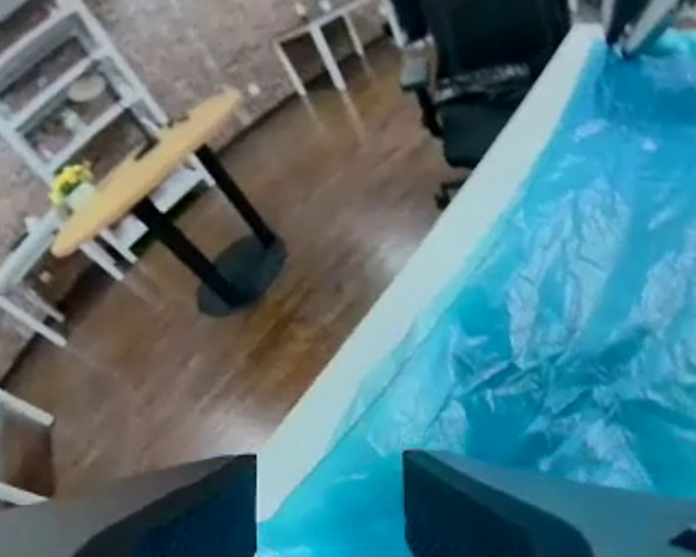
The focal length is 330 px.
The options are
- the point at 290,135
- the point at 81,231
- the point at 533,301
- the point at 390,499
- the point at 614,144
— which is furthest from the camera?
the point at 290,135

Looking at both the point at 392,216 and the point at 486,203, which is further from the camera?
the point at 392,216

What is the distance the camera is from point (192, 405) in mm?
1221

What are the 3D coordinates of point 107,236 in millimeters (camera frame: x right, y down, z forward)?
(-1887, -347, 2209)

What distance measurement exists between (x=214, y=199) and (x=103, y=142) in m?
1.295

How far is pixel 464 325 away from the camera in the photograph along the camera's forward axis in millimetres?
170

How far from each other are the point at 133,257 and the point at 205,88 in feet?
6.108

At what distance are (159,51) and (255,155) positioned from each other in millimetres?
1447

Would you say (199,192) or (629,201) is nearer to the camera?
(629,201)

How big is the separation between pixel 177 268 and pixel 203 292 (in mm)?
513

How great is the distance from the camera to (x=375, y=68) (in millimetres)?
3123

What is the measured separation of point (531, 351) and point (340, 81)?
354.9 cm

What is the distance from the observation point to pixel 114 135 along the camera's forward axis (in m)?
2.488

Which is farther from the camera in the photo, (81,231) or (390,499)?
(81,231)

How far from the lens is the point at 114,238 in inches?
88.27

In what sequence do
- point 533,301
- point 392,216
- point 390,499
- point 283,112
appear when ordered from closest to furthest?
1. point 390,499
2. point 533,301
3. point 392,216
4. point 283,112

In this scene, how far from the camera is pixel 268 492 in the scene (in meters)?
0.153

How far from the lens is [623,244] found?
158 mm

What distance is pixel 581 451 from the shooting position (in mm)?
124

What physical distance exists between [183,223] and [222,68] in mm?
1777

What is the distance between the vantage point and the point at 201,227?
7.446 feet

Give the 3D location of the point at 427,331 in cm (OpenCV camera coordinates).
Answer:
(4.4, 2.9, 17.7)

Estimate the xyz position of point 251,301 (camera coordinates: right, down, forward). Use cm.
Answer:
(-45.1, 10.6, 148.4)
